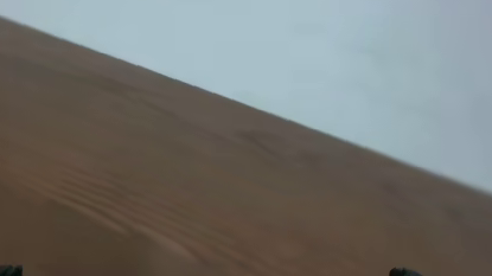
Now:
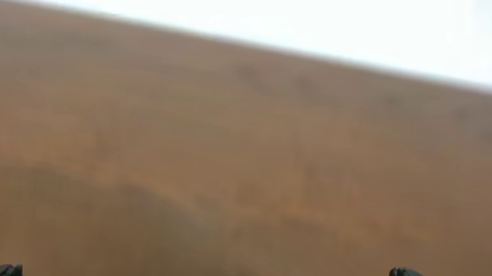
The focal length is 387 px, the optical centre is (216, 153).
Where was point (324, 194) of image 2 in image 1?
[319, 273]
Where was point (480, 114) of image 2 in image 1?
[473, 214]
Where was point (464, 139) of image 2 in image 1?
[456, 237]
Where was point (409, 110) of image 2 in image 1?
[406, 201]
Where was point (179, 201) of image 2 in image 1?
[181, 259]
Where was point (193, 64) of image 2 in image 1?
[209, 124]
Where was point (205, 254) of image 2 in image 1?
out of view
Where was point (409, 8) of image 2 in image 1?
[415, 105]
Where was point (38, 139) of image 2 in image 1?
[54, 174]
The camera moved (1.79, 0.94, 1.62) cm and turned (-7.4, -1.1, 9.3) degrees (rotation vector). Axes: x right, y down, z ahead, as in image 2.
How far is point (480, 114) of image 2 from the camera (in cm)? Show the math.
Same point in image 1: (473, 214)
Lens distortion: small
Corrected for the turn = (473, 214) rotated by (7.4, 1.1, -9.3) degrees = (485, 121)
Parallax in y = 121 − 114 = 7 px, too small to triangulate
Estimated depth ≈ 49.8 cm
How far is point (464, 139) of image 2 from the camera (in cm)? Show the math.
Same point in image 1: (456, 237)
Lens distortion: small
Corrected for the turn = (456, 237) rotated by (7.4, 1.1, -9.3) degrees = (470, 147)
Parallax in y = 147 − 139 = 8 px, too small to triangulate
Estimated depth ≈ 44.4 cm
